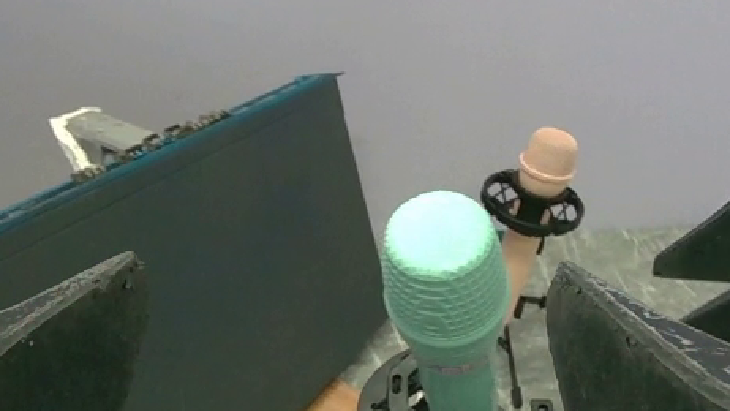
how far do I still have to push forward to be even with the teal microphone located at (443, 264)
(A) 17 mm
(B) 37 mm
(B) 37 mm
left or right of the jaws: the teal microphone located at (443, 264)
(A) left
(B) right
(B) right
